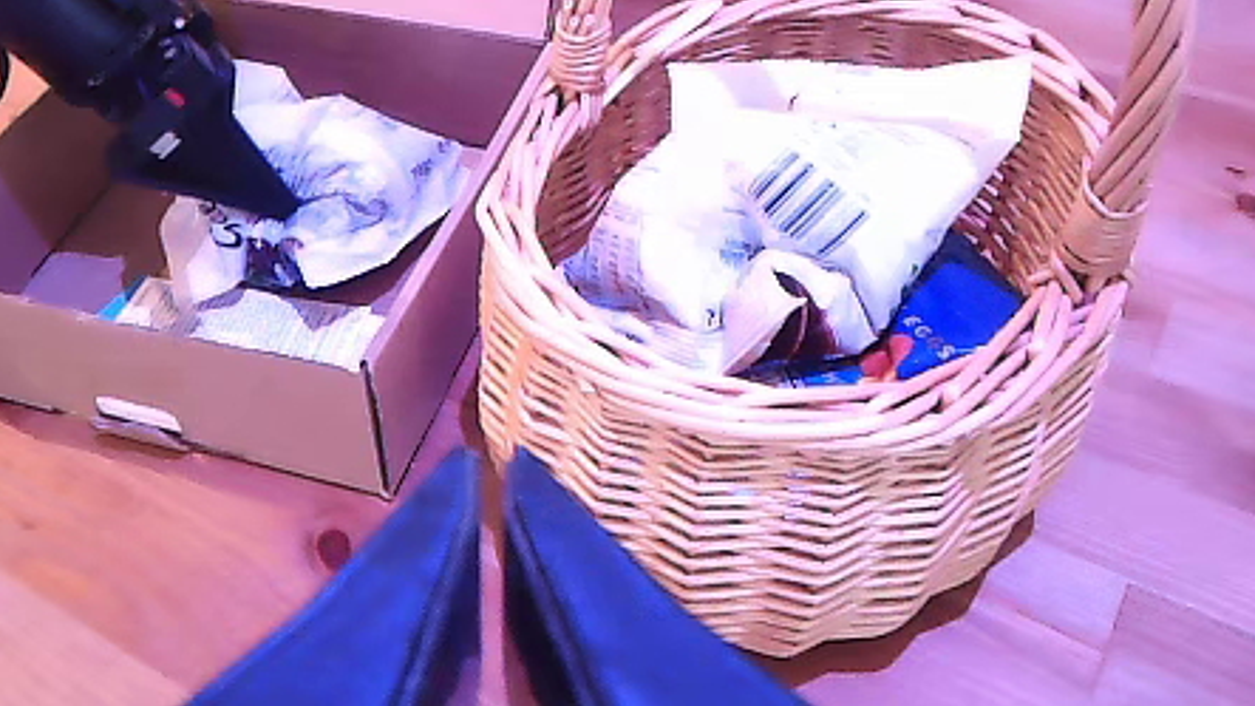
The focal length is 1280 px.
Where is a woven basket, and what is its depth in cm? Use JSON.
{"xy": [800, 511], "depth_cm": 33.3}
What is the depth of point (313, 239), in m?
0.501
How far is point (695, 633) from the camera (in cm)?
9.3
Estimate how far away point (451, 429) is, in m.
0.471
